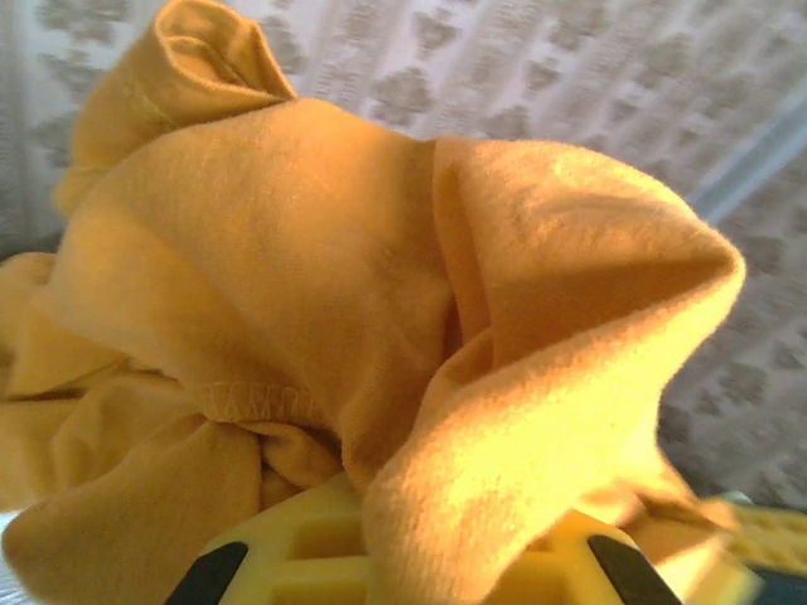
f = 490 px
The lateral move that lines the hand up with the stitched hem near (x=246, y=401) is 4.1cm left.
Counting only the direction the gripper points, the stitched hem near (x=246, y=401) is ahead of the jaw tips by 2.6cm.
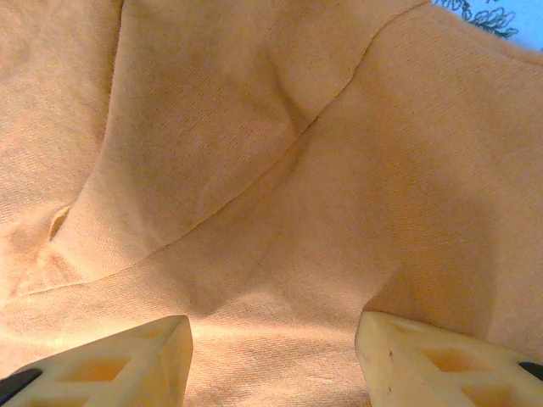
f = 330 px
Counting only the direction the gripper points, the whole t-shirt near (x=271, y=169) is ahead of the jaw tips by 1.9cm.
